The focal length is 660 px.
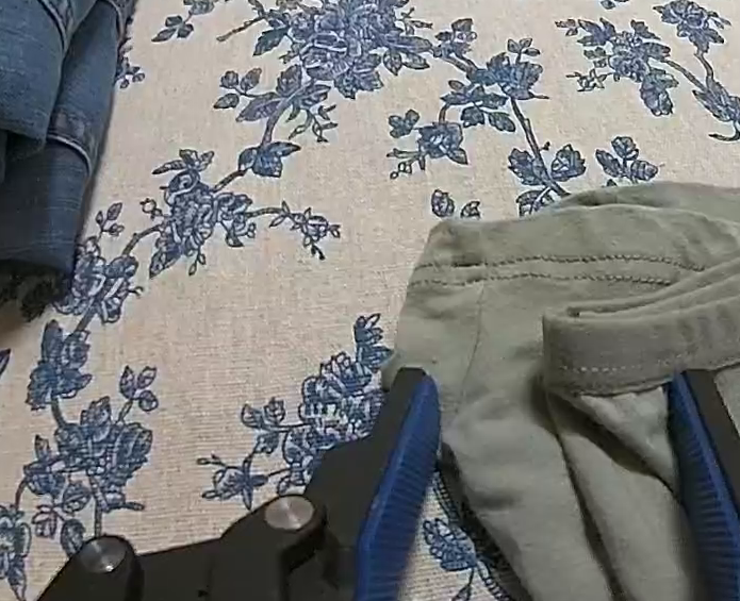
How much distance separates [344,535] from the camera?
0.081 meters

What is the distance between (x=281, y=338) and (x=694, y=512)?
94 millimetres

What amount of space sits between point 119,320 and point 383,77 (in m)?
0.113

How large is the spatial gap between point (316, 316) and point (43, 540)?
0.274 feet

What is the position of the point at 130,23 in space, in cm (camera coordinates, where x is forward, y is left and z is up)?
(24.4, 10.6, 10.8)

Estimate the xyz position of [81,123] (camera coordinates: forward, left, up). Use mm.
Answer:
(170, 85, 46)

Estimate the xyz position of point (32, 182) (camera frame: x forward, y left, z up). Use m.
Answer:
(0.147, 0.087, 0.025)

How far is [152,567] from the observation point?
0.081 m

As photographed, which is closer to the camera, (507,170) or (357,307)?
(357,307)

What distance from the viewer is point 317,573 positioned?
76 mm

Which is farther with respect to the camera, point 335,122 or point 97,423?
point 335,122

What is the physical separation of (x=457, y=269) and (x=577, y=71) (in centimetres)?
9.8

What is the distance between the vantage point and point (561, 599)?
0.100m

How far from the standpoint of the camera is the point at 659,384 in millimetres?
111

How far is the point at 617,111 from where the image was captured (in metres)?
0.186

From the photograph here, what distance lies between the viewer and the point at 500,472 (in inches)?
4.58

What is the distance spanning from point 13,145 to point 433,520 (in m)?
0.124

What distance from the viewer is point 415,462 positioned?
0.105 m

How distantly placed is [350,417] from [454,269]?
0.041 meters

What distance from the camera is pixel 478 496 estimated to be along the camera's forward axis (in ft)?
0.381

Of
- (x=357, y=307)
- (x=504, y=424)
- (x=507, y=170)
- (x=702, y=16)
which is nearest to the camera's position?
(x=504, y=424)

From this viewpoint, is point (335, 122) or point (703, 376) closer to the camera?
point (703, 376)

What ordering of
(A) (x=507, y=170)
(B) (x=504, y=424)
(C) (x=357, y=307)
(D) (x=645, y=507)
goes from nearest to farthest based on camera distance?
(D) (x=645, y=507) < (B) (x=504, y=424) < (C) (x=357, y=307) < (A) (x=507, y=170)
